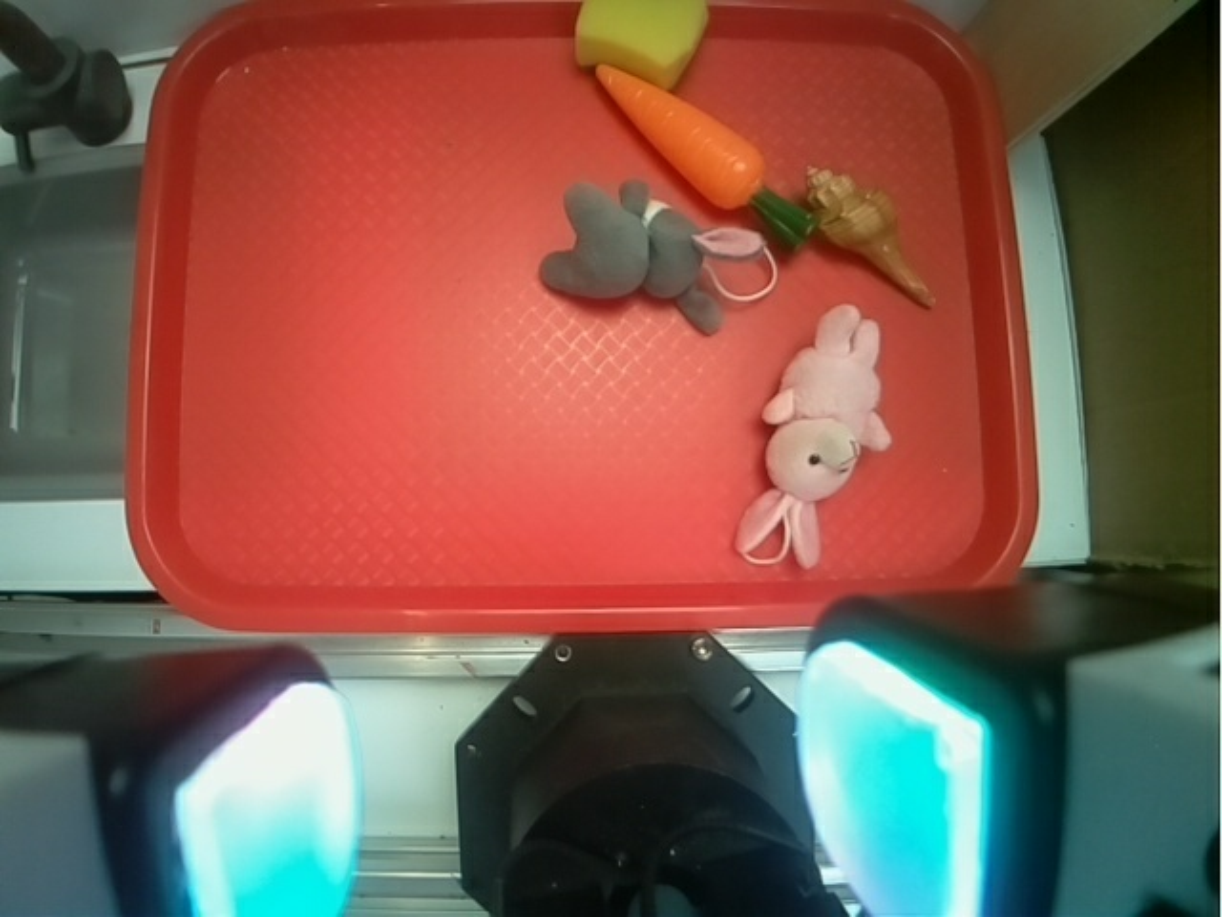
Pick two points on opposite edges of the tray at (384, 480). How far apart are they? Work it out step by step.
True span ≈ 41.3 cm
Edges: (134, 317), (1022, 317)
Span in the image = 1022 - 134 = 888 px
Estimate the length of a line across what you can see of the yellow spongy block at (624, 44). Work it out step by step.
True span ≈ 5.5 cm
Edges: (575, 44), (697, 44)
Span in the image = 697 - 575 = 122 px
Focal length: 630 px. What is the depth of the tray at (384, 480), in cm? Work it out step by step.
Depth = focal length · true span / span in the image = 630 · 41.3 / 888 = 29.3 cm
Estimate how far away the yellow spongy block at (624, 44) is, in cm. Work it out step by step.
Depth = focal length · true span / span in the image = 630 · 5.5 / 122 = 28.4 cm
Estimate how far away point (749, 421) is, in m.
0.284
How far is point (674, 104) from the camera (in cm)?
27.5
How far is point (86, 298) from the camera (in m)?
0.302
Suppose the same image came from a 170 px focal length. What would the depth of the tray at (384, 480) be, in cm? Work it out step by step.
Depth = focal length · true span / span in the image = 170 · 41.3 / 888 = 7.9 cm
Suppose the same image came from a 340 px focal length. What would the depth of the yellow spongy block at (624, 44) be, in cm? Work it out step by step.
Depth = focal length · true span / span in the image = 340 · 5.5 / 122 = 15.3 cm
